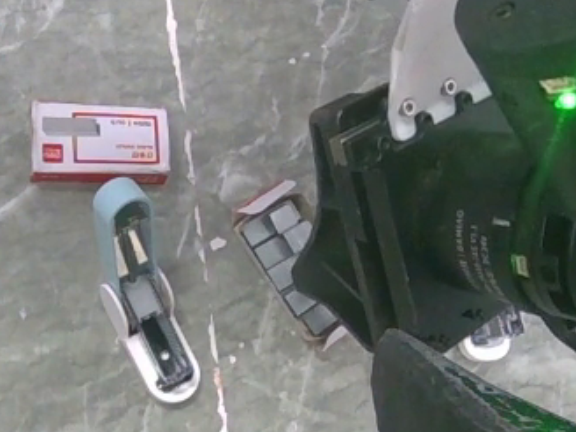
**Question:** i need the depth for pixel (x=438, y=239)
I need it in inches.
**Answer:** About 10.4 inches.

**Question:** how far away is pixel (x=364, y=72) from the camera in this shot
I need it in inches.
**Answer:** About 18.3 inches.

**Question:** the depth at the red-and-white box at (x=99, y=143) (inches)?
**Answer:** About 14.5 inches.

